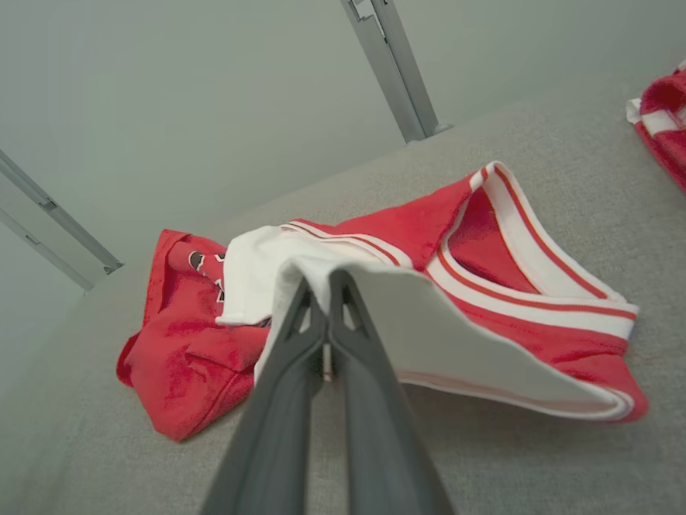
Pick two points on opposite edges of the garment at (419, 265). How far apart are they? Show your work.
Actual span ≈ 24.3 cm
Endpoints: (257, 229), (636, 313)
Span in the image = √((636 − 257)² + (313 − 229)²) = 388 px
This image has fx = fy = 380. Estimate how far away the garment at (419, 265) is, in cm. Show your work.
Distance = focal length × actual span ÷ span in the image = 380 × 24.3 ÷ 388 = 23.8 cm
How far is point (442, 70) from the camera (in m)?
0.634
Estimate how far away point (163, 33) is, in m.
0.678
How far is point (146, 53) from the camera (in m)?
0.709
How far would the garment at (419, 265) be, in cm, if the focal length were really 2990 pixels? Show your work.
Distance = focal length × actual span ÷ span in the image = 2990 × 24.3 ÷ 388 = 187.3 cm
